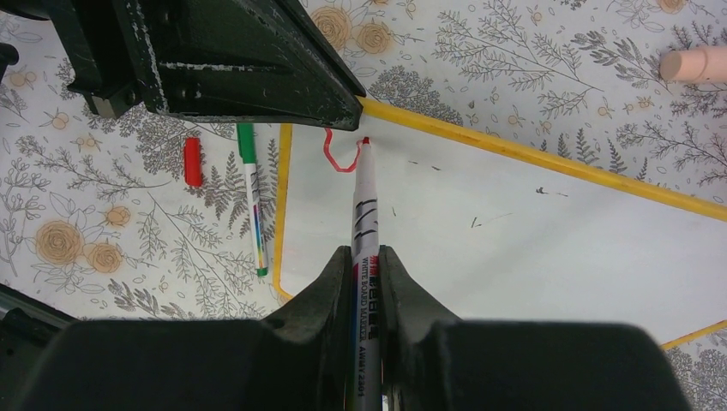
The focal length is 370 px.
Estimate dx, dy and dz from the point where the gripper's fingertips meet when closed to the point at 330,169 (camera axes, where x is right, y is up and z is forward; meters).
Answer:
(-0.019, 0.039, 0.047)

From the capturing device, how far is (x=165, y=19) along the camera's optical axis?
0.434ft

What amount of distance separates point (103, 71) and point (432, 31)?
0.275m

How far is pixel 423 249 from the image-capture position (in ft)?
0.782

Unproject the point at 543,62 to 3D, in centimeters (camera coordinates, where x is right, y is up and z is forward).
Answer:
(16.3, 13.7, 34.0)

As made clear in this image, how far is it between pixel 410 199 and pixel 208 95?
11.1 cm

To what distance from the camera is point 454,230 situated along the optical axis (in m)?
0.218

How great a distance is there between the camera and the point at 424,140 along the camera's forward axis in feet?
0.561

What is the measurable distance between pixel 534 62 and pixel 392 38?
13.4 cm

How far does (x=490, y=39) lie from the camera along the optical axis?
0.336m

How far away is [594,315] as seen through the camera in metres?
0.264

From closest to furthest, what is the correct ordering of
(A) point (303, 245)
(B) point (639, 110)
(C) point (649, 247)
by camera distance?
1. (C) point (649, 247)
2. (A) point (303, 245)
3. (B) point (639, 110)

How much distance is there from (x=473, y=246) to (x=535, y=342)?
20.1cm

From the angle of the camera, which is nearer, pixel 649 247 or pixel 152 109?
pixel 152 109

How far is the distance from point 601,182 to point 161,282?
0.344 metres

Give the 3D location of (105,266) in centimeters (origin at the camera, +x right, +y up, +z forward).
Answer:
(-23.3, -5.1, 32.7)

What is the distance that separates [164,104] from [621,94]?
0.384 metres

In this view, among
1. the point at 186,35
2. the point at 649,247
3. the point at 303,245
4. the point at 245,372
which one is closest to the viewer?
the point at 245,372

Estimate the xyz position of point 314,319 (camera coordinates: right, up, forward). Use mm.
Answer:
(-11, -23, 77)

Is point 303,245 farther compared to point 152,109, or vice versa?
point 303,245

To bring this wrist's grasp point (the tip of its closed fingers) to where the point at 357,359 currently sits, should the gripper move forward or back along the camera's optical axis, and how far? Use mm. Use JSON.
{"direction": "back", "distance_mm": 46}

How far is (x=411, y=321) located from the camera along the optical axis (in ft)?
0.248

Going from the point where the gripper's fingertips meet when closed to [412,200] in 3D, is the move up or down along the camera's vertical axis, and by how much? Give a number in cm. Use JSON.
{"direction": "up", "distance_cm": 2.3}

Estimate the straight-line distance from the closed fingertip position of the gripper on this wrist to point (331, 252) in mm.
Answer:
111

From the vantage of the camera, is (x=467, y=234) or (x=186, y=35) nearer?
(x=186, y=35)

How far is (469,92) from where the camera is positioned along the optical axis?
0.338 metres

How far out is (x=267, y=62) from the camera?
14.4 cm
